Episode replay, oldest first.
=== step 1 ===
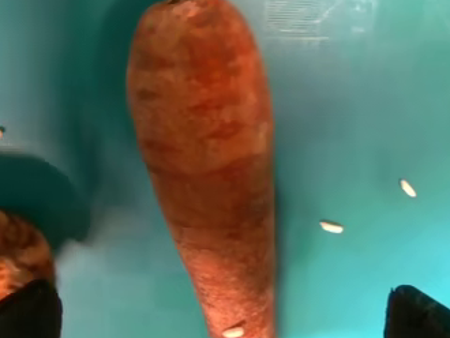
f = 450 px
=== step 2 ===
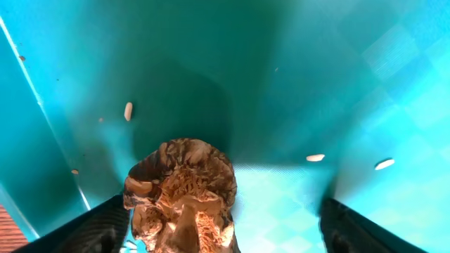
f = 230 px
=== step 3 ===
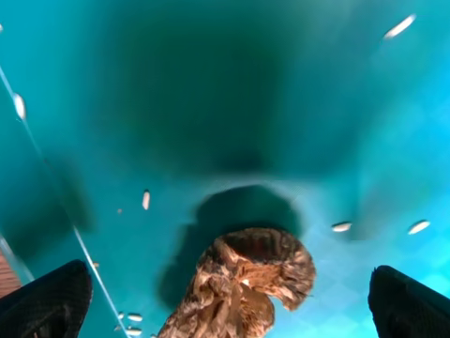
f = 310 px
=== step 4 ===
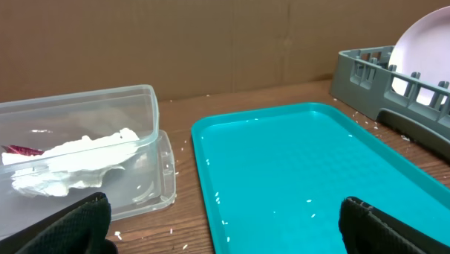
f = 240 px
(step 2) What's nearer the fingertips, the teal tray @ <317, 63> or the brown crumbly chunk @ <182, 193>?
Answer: the brown crumbly chunk
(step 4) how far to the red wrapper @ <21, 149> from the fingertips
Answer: 40.4 cm
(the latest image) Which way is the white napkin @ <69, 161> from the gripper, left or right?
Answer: left
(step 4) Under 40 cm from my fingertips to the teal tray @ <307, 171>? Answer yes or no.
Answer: yes
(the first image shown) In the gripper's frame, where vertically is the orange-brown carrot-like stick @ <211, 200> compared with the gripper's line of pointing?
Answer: up by 2.4 cm
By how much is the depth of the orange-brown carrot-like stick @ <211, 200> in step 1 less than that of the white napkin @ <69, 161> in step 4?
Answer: 18.2 cm
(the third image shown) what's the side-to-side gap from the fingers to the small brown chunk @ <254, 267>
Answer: right by 0.8 cm
